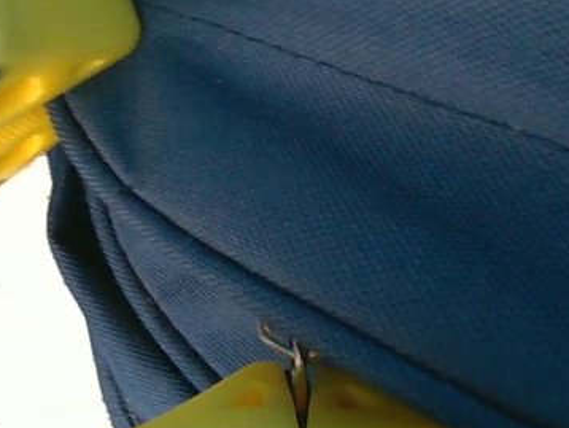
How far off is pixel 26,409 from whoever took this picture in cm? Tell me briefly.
About 22.2 cm from the camera.
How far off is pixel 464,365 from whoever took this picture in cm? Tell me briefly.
About 7.4 cm from the camera.
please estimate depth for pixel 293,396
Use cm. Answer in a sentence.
It's about 8.2 cm away.
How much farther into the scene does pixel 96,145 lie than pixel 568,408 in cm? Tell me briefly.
Approximately 4.7 cm.
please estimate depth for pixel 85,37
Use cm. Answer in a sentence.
Its depth is about 9.9 cm.
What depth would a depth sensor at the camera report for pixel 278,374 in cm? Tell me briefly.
Maybe 8.8 cm.
